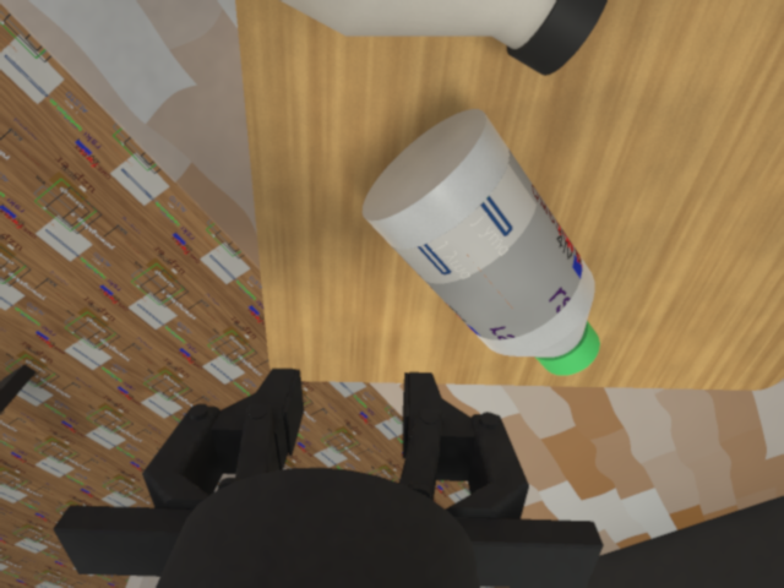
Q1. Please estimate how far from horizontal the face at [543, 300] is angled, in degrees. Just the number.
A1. 15

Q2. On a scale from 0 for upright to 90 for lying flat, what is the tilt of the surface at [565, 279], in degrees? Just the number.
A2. 50

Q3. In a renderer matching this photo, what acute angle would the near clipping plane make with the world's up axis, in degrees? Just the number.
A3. 56

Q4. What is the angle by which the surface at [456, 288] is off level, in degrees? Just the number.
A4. 34

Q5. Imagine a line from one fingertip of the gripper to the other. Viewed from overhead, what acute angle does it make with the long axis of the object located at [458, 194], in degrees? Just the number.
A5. 49

